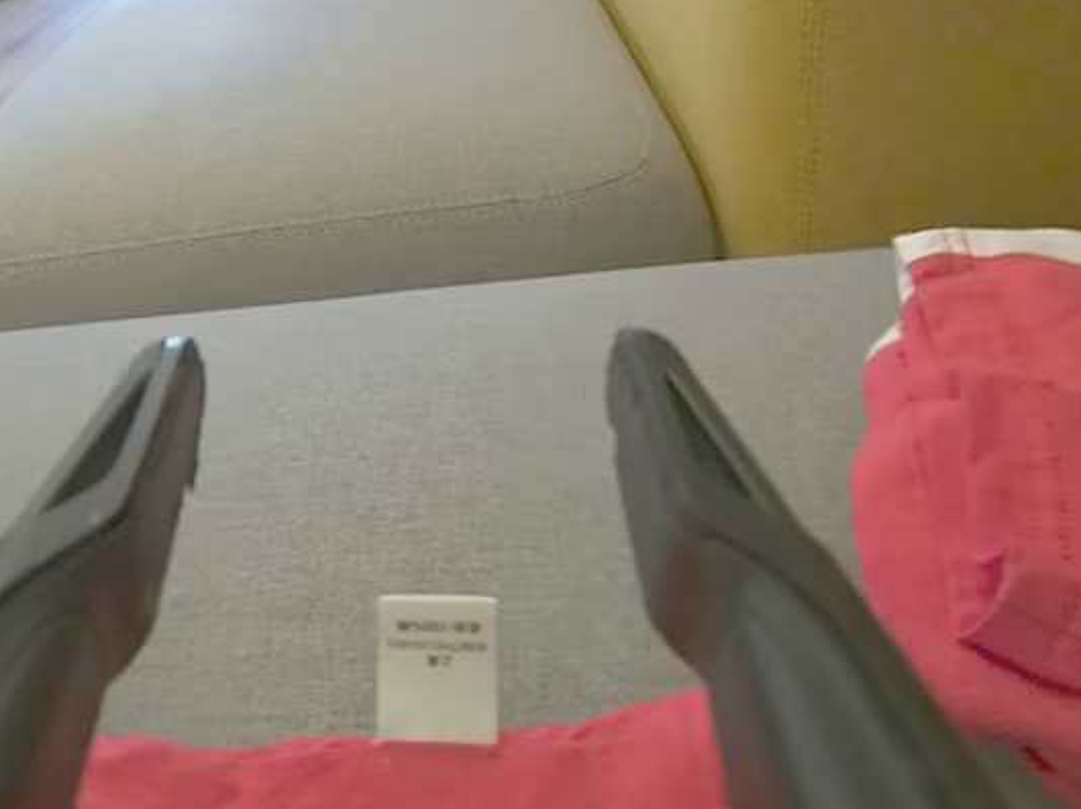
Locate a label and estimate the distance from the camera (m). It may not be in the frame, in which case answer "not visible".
(433, 667), 0.230 meters
